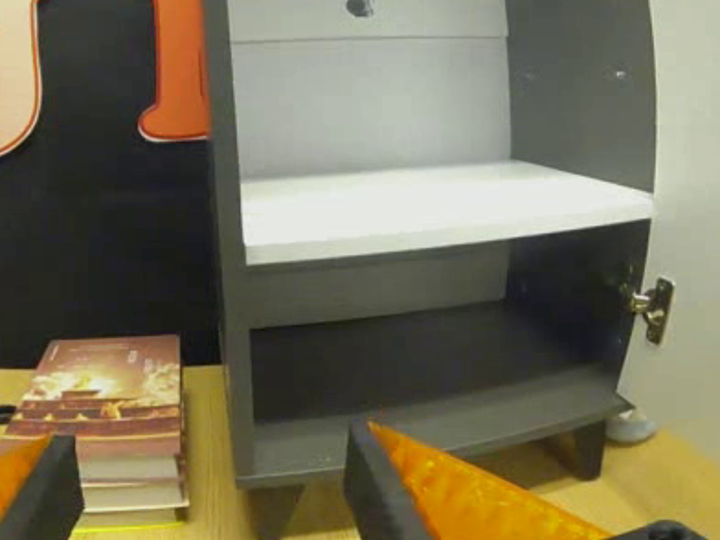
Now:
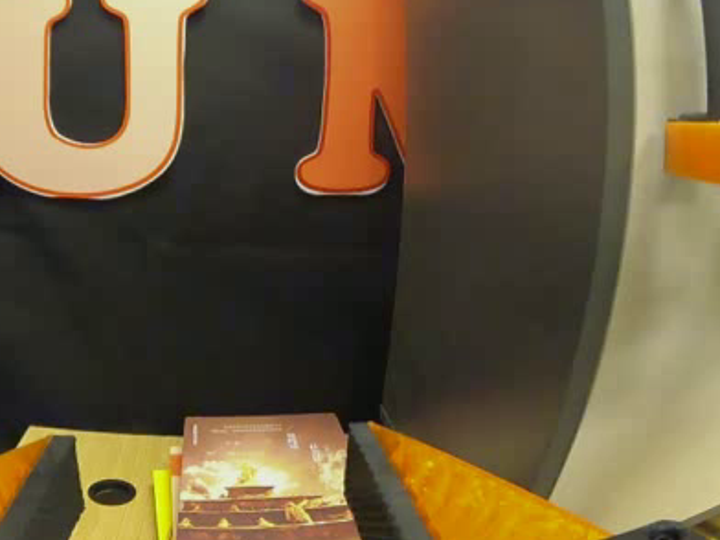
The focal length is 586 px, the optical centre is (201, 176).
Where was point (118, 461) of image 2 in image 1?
[14, 391]
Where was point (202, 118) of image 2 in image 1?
[57, 85]
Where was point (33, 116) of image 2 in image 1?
out of view
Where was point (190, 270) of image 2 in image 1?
[59, 218]
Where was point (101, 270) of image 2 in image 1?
out of view
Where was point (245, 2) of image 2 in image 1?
out of view
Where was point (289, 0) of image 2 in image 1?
out of view
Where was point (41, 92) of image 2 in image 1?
out of view
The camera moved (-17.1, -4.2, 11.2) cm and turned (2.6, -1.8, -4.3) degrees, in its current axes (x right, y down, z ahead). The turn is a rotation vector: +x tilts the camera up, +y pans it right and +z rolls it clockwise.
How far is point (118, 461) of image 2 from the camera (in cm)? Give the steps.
In image 1: (14, 391)
Lens distortion: too large to triangulate
Depth: about 66.1 cm
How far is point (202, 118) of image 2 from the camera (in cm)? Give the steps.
In image 1: (57, 85)
Lens distortion: too large to triangulate
Depth: about 70.1 cm
